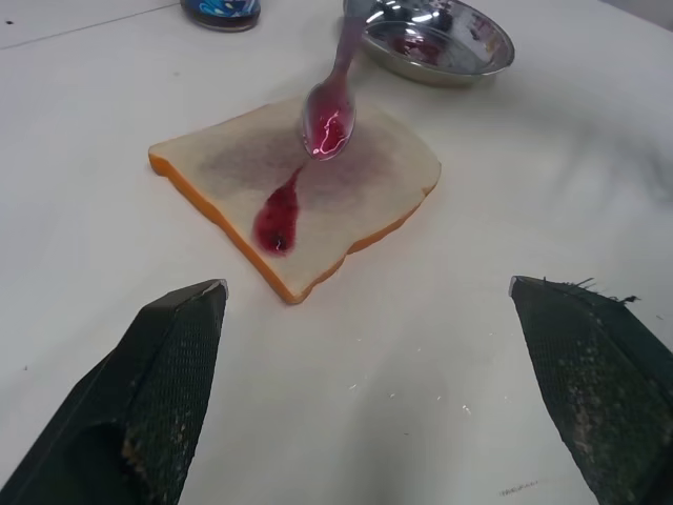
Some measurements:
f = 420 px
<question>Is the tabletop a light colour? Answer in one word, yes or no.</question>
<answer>Yes</answer>
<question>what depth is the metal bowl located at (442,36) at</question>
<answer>Approximately 36 cm</answer>
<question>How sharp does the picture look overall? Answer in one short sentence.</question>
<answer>The picture looks somewhat soft, without much fine detail.</answer>
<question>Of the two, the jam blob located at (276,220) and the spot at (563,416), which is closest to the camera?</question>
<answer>The spot at (563,416)</answer>
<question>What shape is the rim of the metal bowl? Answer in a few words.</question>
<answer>Round</answer>
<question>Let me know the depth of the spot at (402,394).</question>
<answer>Approximately 16 cm</answer>
